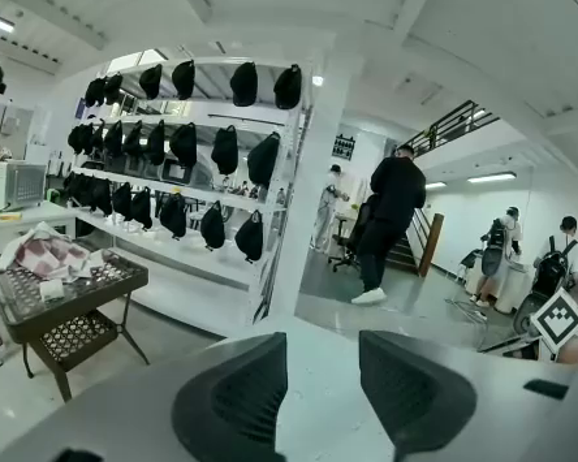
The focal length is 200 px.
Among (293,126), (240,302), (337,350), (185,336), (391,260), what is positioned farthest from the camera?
(391,260)

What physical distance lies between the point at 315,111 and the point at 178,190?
43.93 inches

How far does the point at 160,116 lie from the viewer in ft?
3.525

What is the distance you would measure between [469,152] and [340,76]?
290.8 centimetres

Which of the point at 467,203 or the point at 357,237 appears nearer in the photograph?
the point at 357,237

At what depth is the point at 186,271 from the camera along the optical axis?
1945mm

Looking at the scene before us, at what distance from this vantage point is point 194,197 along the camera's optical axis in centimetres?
110.4

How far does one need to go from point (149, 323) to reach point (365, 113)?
24.720ft

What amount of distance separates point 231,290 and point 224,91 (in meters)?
1.719

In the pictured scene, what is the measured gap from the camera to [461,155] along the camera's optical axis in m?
2.666

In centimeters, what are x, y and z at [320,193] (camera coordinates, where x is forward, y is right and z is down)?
(145.7, 23.7, -28.7)

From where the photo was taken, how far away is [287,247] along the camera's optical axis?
1.518m

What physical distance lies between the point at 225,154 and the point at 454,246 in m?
5.256

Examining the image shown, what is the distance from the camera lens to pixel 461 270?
3184 millimetres

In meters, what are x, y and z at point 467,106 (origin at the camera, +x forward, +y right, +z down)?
(2.692, 3.576, -2.687)

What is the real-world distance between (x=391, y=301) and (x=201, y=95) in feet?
9.157

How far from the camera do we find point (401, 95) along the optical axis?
17.388ft

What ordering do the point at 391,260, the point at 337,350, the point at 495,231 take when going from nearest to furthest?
the point at 337,350
the point at 495,231
the point at 391,260

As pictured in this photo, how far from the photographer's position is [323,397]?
1.259 ft

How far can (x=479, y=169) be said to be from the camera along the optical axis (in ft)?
9.581

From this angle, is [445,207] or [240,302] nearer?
[240,302]

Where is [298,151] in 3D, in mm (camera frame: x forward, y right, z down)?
(1506, 68, -630)

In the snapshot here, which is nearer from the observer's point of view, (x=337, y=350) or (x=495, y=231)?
(x=337, y=350)
